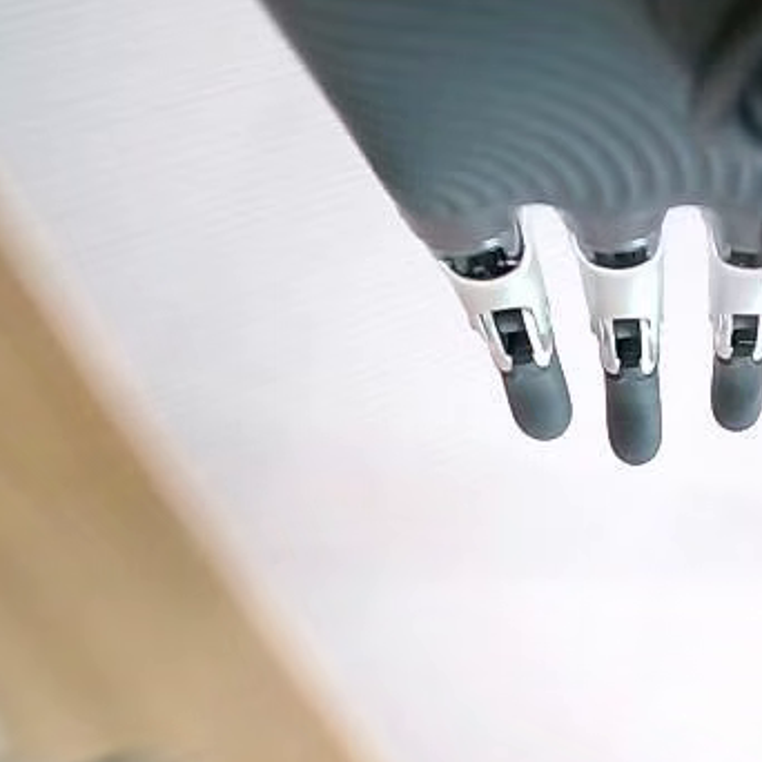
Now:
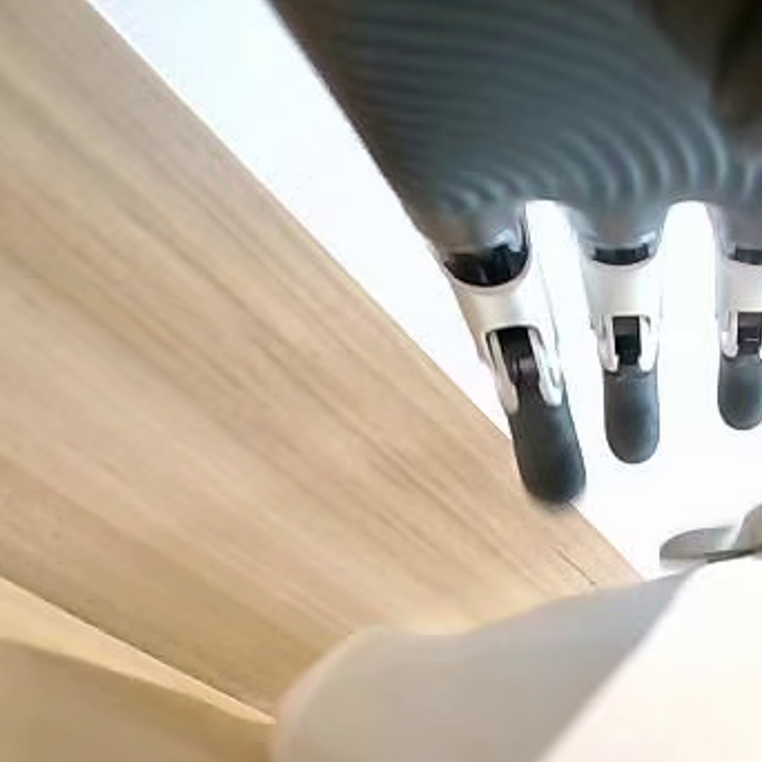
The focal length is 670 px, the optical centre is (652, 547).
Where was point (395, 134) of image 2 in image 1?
on the gripper
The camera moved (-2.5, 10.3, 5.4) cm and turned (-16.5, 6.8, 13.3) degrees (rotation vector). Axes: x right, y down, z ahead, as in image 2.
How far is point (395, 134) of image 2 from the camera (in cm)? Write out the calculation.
Same point in image 1: it moves with the camera, so can't triangulate
Depth ≈ 5.3 cm
